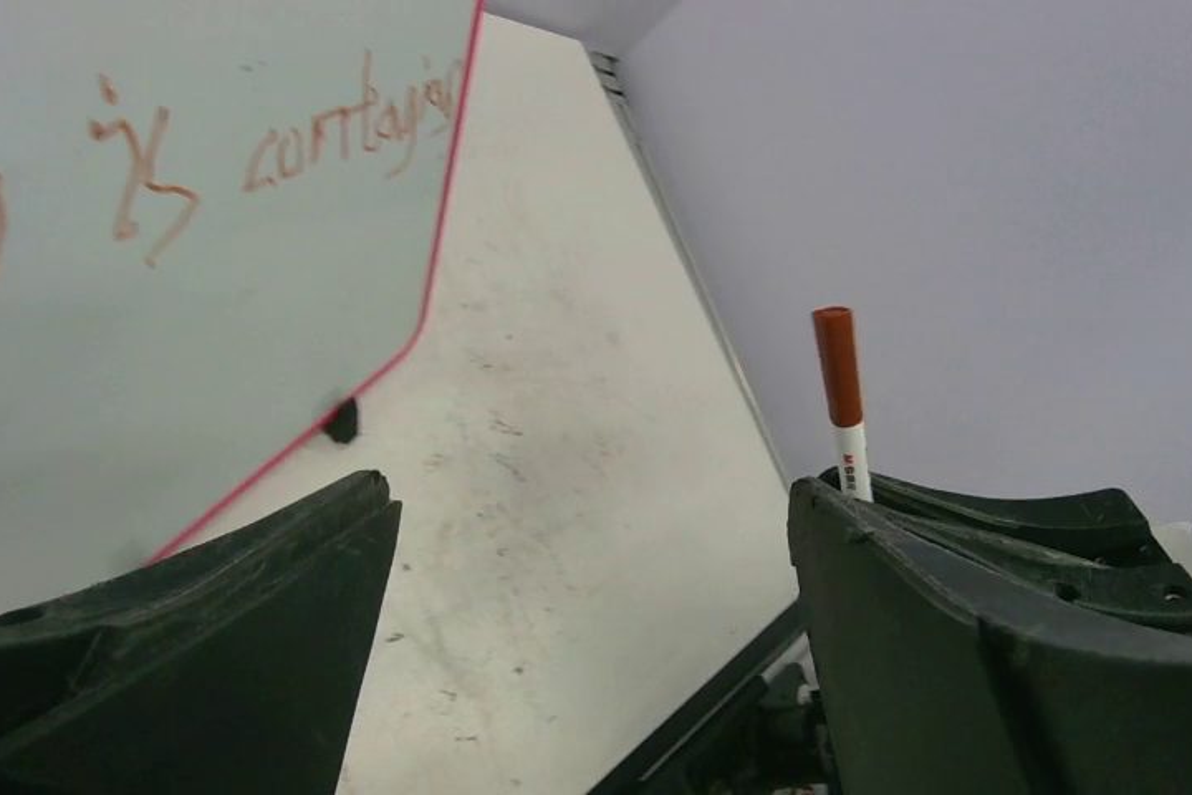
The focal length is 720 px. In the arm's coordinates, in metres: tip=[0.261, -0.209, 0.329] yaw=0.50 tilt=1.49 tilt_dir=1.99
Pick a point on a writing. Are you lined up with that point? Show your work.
Writing: at (139, 181)
Where the gripper would land if it went straight down: (132, 694)
Gap right in the picture ≈ -0.092 m
Gap up in the picture ≈ 0.120 m
Picture right, in the arm's axes = (cos(yaw), sin(yaw)) = (cos(0.50), sin(0.50)) = (0.878, 0.479)
Picture up, in the arm's axes = (-sin(yaw), cos(yaw)) = (-0.479, 0.878)
Move = gap right · picture right + gap up · picture up = -0.092 · (0.878, 0.479) + 0.120 · (-0.479, 0.878) = (-0.138, 0.061) m
Goal = tip + move = (0.261, -0.209) + (-0.138, 0.061) = (0.123, -0.148) m
Distance to move = √((-0.138)² + 0.061²) = 0.151 m
Lined up (within 0.02 m)? 0.151 ≥ 0.02, so no
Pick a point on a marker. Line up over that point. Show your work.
Marker: at (846, 443)
Where the gripper would land if it went straight down: (132, 694)
Gap right in the picture ≈ 0.118 m
Gap up in the picture ≈ 0.057 m
Picture right, in the arm's axes = (cos(yaw), sin(yaw)) = (cos(0.50), sin(0.50)) = (0.878, 0.479)
Picture up, in the arm's axes = (-sin(yaw), cos(yaw)) = (-0.479, 0.878)
Move = gap right · picture right + gap up · picture up = 0.118 · (0.878, 0.479) + 0.057 · (-0.479, 0.878) = (0.076, 0.107) m
Goal = tip + move = (0.261, -0.209) + (0.076, 0.107) = (0.337, -0.102) m
Distance to move = √(0.076² + 0.107²) = 0.131 m
Lined up before moving (within 0.02 m)? 0.131 ≥ 0.02, so no
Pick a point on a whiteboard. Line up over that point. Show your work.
Whiteboard: at (184, 153)
Where the gripper would land if it went straight down: (132, 694)
Gap right in the picture ≈ -0.085 m (measured parallel to the ground, though from here the point appears right of the landing spot)
Gap up in the picture ≈ 0.136 m
Picture right, in the arm's axes = (cos(yaw), sin(yaw)) = (cos(0.50), sin(0.50)) = (0.878, 0.479)
Picture up, in the arm's axes = (-sin(yaw), cos(yaw)) = (-0.479, 0.878)
Move = gap right · picture right + gap up · picture up = -0.085 · (0.878, 0.479) + 0.136 · (-0.479, 0.878) = (-0.140, 0.079) m
Goal = tip + move = (0.261, -0.209) + (-0.140, 0.079) = (0.121, -0.130) m
Distance to move = √((-0.140)² + 0.079²) = 0.161 m
Lined up before moving (within 0.02 m)? 0.161 ≥ 0.02, so no
